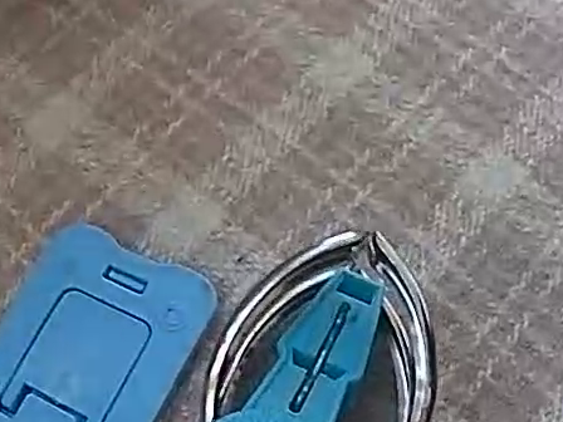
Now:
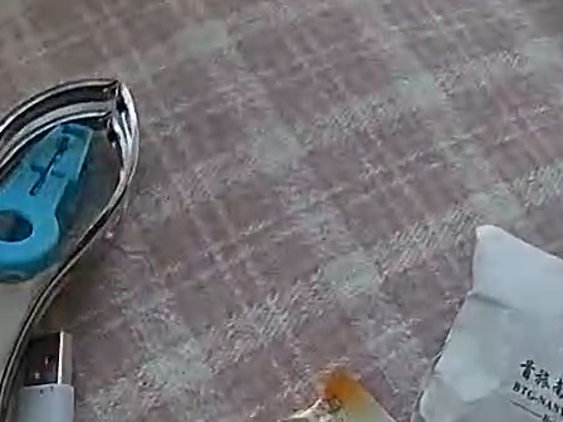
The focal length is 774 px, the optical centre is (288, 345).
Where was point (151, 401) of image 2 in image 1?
out of view
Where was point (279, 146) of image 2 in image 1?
out of view
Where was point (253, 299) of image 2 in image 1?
out of view
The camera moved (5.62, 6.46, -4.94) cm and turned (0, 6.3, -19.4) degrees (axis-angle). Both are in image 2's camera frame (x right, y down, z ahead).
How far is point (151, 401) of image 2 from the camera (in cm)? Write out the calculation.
Match in image 1: out of view, so can't triangulate
Depth by eye ≈ 17.3 cm
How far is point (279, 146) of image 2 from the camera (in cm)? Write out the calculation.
Match in image 1: out of view, so can't triangulate
Depth by eye ≈ 19.6 cm
